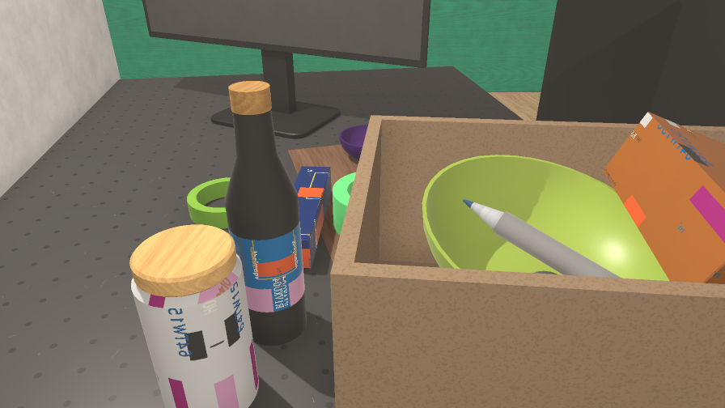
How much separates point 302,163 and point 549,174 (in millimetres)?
447

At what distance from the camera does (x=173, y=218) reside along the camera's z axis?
651mm

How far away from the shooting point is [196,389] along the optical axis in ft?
1.147

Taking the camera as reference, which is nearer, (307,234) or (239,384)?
(239,384)

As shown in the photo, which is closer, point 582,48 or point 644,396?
point 644,396

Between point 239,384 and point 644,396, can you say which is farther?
point 239,384

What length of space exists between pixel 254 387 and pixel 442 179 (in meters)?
0.225

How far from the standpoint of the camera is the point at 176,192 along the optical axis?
2.345 ft

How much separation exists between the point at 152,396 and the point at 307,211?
25.7 cm

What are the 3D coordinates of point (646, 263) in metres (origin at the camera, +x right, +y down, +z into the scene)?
(0.219, 0.046, 0.381)

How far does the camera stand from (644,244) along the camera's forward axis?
390mm

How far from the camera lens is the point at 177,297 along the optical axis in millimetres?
315

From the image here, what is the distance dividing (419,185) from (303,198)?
167 millimetres

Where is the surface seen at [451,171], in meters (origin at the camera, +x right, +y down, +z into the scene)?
(0.076, -0.028, 0.419)

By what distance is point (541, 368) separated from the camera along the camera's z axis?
0.284 m

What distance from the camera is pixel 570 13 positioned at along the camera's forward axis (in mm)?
1282

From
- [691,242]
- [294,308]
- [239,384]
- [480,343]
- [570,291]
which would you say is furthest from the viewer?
[294,308]

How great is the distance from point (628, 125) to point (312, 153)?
499 mm

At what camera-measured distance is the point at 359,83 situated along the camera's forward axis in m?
1.214

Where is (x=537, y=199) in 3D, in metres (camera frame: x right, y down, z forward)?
(0.159, -0.004, 0.448)

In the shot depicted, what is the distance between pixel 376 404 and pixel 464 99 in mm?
891

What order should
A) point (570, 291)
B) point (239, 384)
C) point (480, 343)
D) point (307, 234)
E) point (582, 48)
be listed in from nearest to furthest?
point (570, 291), point (480, 343), point (239, 384), point (307, 234), point (582, 48)

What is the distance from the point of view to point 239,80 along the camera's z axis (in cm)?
123.9
